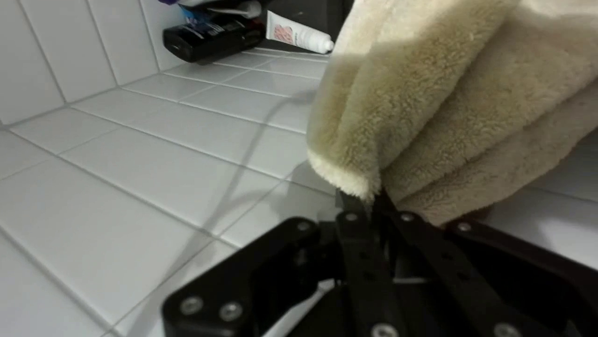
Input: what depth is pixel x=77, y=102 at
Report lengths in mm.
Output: 460 millimetres
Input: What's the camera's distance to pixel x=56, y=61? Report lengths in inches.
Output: 17.0 inches
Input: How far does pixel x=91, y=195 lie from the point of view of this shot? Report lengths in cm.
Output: 27.3 centimetres
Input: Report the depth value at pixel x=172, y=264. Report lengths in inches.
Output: 8.1 inches
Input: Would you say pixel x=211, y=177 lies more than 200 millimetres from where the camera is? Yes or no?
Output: Yes
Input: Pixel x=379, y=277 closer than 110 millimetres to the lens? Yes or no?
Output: Yes
